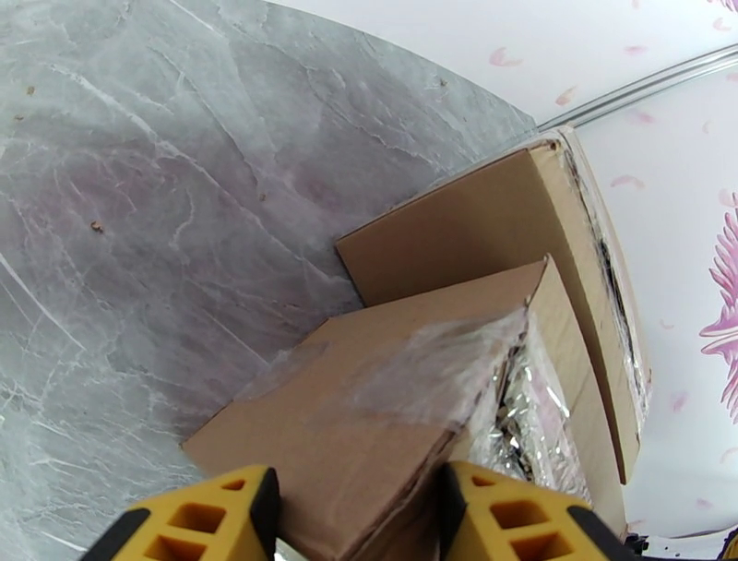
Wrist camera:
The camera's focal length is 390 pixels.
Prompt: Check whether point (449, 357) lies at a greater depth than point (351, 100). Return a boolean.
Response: false

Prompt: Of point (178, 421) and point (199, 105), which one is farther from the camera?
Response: point (199, 105)

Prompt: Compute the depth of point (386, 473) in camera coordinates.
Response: 84 mm

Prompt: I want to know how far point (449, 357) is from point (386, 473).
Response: 47 mm

